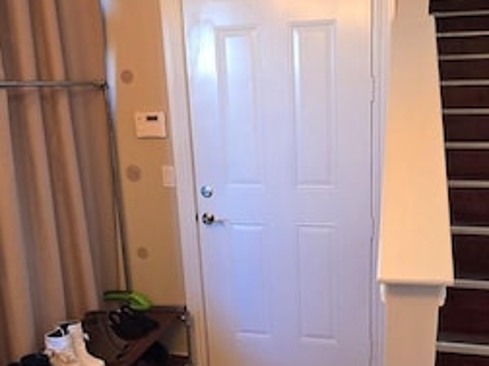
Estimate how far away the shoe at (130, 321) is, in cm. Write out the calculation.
Edge pixels: (110, 323), (158, 324)
Real size parallel to the image plane ≈ 20.8 cm
Apparent size = √((158 − 110)² + (324 − 323)²) = 48 px
Focal length ≈ 500 px
Distance from the camera = focal length × real size / apparent size = 500 × 20.8 / 48 = 216.7 cm
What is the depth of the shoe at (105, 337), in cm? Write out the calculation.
Edge pixels: (88, 311), (115, 360)
Real size parallel to the image plane ≈ 22.8 cm
Apparent size = √((115 − 88)² + (360 − 311)²) = 56 px
Distance from the camera = focal length × real size / apparent size = 500 × 22.8 / 56 = 203.6 cm
